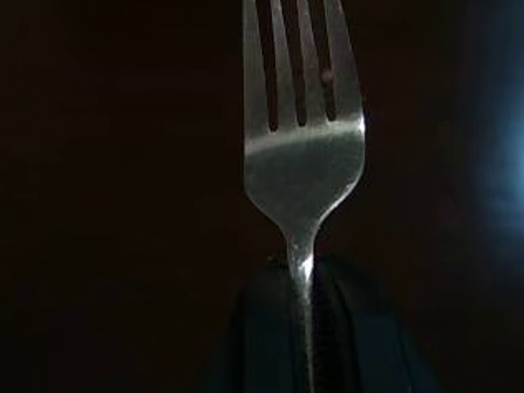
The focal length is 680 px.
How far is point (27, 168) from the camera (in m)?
0.311
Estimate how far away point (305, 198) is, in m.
0.118
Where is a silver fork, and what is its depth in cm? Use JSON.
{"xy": [300, 166], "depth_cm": 12.2}
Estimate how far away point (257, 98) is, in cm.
13.8
